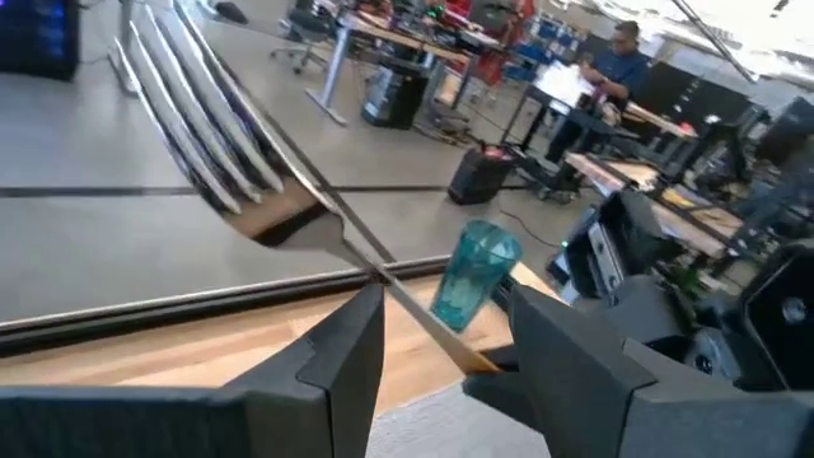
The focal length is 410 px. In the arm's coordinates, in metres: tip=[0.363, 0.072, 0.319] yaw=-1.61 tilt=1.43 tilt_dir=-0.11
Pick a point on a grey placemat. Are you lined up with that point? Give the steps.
Grey placemat: pixel (445, 425)
Where the gripper would land, going straight down: below the picture
Gap right in the picture ≈ 0.169 m
Gap up in the picture ≈ 0.223 m
Picture right, in the arm's axes = (cos(yaw), sin(yaw)) = (cos(-1.61), sin(-1.61)) = (-0.039, -0.999)
Picture up, in the arm's axes = (-sin(yaw), cos(yaw)) = (0.999, -0.039)
Move = gap right · picture right + gap up · picture up = 0.169 · (-0.039, -0.999) + 0.223 · (0.999, -0.039) = (0.216, -0.178) m
New position = tip + move = (0.363, 0.072) + (0.216, -0.178) = (0.579, -0.106) m
Length of the move = √(0.216² + (-0.178)²) = 0.280 m
Lined up (within 0.02 m)? 0.280 ≥ 0.02, so no
